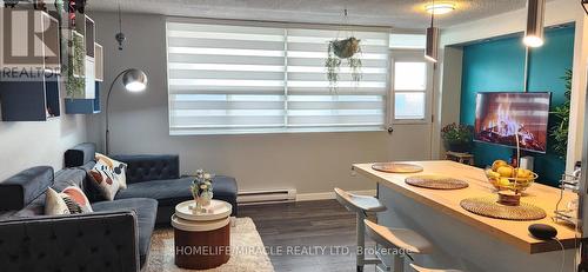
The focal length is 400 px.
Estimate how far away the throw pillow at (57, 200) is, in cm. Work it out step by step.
Endpoints: (50, 187), (50, 215)
True span ≈ 17.6 cm
Apparent span = 215 - 187 = 28 px
Distance from the camera = focal length · true span / apparent span = 400 · 17.6 / 28 = 251.4 cm
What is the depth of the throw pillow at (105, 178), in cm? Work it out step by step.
Endpoints: (94, 164), (115, 196)
True span ≈ 36.3 cm
Apparent span = √((115 - 94)² + (196 - 164)²) = 38 px
Distance from the camera = focal length · true span / apparent span = 400 · 36.3 / 38 = 382.1 cm
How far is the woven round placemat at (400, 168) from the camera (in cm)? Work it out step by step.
Endpoints: (371, 167), (423, 167)
True span ≈ 39.0 cm
Apparent span = 423 - 371 = 52 px
Distance from the camera = focal length · true span / apparent span = 400 · 39.0 / 52 = 300.0 cm
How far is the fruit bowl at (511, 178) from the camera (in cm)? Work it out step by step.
Endpoints: (485, 169), (530, 185)
True span ≈ 24.7 cm
Apparent span = √((530 - 485)² + (185 - 169)²) = 48 px
Distance from the camera = focal length · true span / apparent span = 400 · 24.7 / 48 = 205.8 cm
